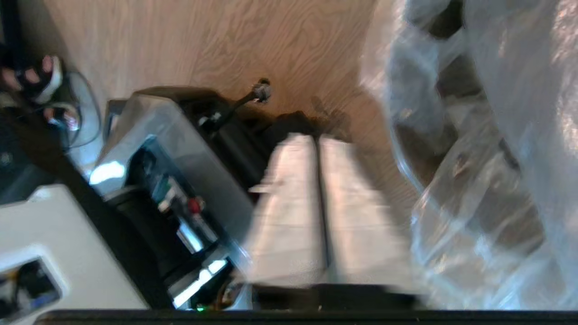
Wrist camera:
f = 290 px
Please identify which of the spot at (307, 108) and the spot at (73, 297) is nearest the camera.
The spot at (73, 297) is the nearer one.
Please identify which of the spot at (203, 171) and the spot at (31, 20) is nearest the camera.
The spot at (203, 171) is the nearer one.
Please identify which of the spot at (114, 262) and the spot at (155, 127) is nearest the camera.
The spot at (114, 262) is the nearer one.
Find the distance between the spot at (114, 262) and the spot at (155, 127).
approx 205 millimetres
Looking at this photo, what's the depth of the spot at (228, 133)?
415 millimetres or so.
